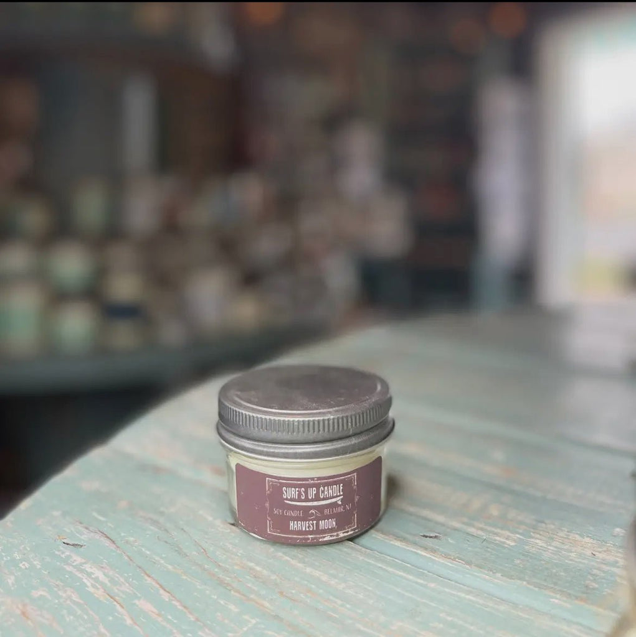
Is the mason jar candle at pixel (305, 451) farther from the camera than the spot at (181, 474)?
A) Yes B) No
B
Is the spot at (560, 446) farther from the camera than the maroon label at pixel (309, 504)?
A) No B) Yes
B
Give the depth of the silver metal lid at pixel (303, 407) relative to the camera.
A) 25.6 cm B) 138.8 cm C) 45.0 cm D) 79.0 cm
C
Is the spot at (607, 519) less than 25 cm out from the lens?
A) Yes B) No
B
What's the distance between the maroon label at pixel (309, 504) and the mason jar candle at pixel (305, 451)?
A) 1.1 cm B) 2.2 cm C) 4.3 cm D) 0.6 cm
B
